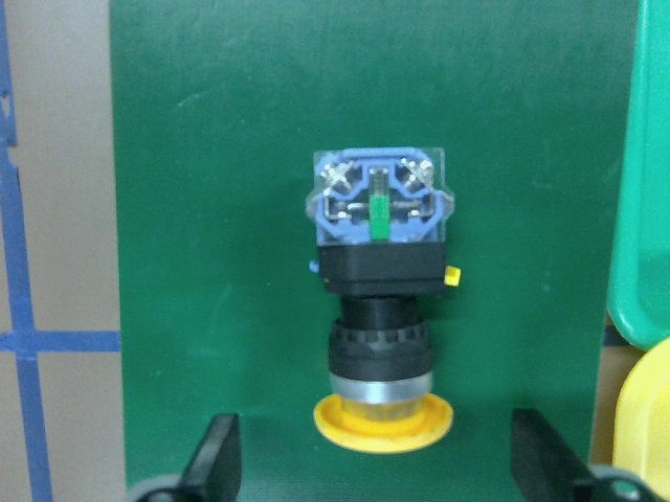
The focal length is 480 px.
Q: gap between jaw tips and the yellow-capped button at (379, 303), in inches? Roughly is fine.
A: 2 inches
